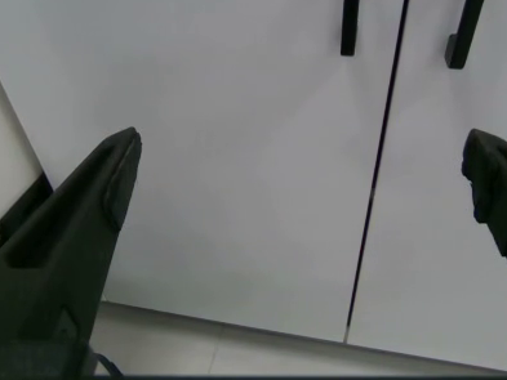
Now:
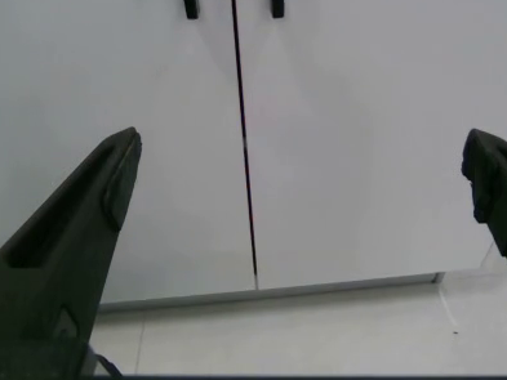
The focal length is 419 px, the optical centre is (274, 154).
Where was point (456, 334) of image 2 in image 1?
out of view
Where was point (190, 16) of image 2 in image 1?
[344, 52]
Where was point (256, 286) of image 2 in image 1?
[344, 339]
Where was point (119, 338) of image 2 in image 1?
[190, 351]
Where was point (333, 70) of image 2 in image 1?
[506, 134]
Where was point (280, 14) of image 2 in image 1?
[459, 66]
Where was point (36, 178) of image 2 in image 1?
[143, 187]
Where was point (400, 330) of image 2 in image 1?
out of view
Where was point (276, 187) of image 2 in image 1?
[395, 246]
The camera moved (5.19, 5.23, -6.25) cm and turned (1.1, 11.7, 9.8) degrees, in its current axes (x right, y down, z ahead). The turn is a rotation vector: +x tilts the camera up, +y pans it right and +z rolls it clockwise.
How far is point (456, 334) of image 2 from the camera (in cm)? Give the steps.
Same point in image 1: out of view, so can't triangulate
Depth by eye: about 69.2 cm
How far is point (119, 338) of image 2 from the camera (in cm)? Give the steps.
Same point in image 1: (190, 351)
Lens distortion: small
Corrected for the turn = (190, 351) rotated by (-1.1, -11.7, -9.8) degrees = (134, 392)
Shift in y = 392 - 338 = 54 px
Pixels from centre = 392 - 154 = 238 px
Depth = (focal length * move down - pixels from centre * move ahead) / shift = (419 * 5.23 - 238 * (-6.25)) / 54 = (2191.37 - (-1487.5)) / 54 = 3678.87 / 54 = 68.1 cm
